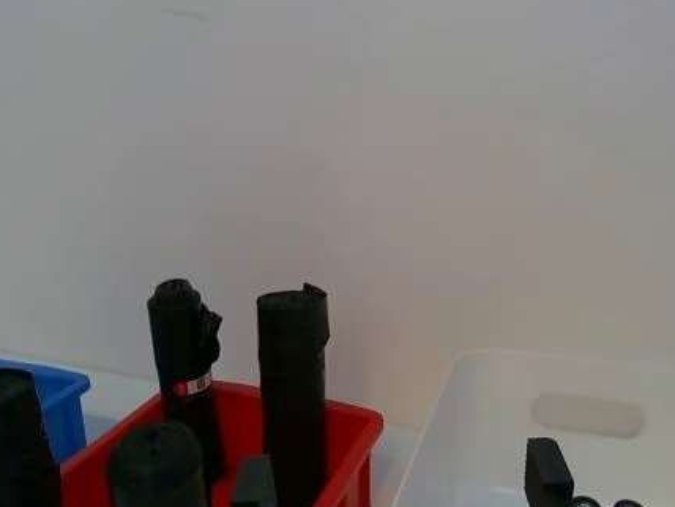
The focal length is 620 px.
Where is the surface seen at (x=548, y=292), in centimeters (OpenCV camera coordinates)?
(16.9, 3.2, 48.6)

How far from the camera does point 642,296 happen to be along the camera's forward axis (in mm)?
460

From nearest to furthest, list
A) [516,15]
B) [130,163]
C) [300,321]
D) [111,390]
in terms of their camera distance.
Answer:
[300,321]
[516,15]
[130,163]
[111,390]

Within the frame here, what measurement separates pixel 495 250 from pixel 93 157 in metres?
0.381

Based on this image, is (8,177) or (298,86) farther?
(8,177)

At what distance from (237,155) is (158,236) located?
0.119 meters

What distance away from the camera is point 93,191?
612 mm

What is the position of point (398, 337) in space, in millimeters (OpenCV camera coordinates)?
(54, 74, 545)

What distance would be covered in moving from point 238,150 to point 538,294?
0.920ft

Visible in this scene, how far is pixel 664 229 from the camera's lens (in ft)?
1.447

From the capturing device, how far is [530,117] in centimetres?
45.4

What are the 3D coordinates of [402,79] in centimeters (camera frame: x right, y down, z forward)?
(5.1, -13.4, 48.0)

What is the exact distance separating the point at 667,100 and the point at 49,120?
0.534 m

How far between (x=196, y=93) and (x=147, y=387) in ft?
0.969

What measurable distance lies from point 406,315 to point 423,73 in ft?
0.658

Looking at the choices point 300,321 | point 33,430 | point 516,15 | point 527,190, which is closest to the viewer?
point 33,430

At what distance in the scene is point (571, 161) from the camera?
1.482ft

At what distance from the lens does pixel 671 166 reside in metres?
0.428

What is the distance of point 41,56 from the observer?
58.9cm

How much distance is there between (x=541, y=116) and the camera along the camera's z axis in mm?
451

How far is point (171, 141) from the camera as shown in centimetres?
56.8

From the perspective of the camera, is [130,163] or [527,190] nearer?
[527,190]

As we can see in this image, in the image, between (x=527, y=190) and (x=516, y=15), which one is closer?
(x=516, y=15)
